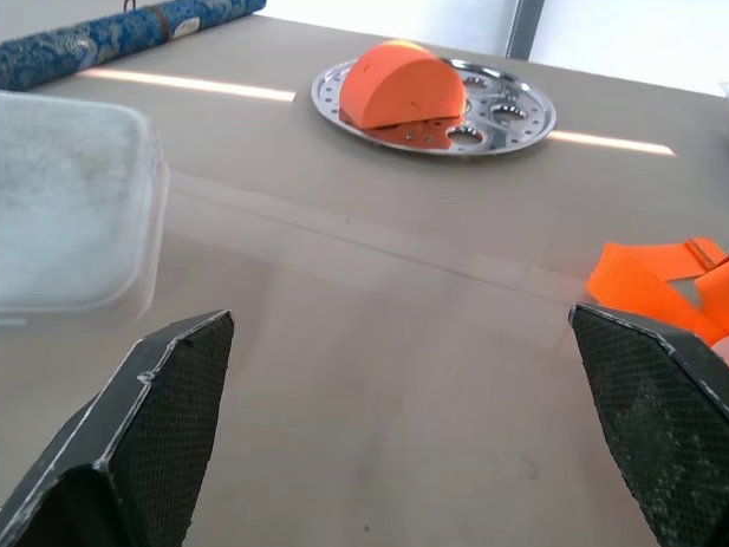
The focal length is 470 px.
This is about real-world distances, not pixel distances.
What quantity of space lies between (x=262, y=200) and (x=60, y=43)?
266mm

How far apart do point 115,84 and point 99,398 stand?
42.5 centimetres

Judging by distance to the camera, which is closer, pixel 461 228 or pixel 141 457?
pixel 141 457

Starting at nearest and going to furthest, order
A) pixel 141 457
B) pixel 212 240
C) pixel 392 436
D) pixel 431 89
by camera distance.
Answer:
1. pixel 141 457
2. pixel 392 436
3. pixel 212 240
4. pixel 431 89

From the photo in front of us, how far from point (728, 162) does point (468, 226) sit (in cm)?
26.1

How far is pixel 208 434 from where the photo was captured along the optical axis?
8.4cm

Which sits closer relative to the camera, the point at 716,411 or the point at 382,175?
the point at 716,411

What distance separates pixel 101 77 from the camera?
40.8 centimetres

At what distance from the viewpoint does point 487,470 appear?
0.540ft

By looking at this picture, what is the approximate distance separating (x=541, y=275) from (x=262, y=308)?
0.146 m

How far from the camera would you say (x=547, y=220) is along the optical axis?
0.958 feet

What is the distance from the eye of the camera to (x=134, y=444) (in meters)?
0.060

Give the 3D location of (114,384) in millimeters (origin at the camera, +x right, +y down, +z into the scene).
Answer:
(-36, 16, 67)

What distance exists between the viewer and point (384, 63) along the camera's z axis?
336 mm

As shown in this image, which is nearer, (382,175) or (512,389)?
(512,389)

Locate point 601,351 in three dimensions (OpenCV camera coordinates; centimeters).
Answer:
(4.6, 1.5, 9.1)

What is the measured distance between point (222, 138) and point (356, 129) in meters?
0.099

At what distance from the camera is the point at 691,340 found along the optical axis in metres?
0.074

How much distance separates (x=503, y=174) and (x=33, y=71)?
38.2 centimetres

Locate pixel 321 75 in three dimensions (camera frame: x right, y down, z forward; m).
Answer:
(-0.038, -0.179, 0.417)

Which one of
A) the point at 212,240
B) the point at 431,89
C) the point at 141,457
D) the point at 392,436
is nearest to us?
the point at 141,457

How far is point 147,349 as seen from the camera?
74 millimetres

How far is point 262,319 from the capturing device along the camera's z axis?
21.0 centimetres
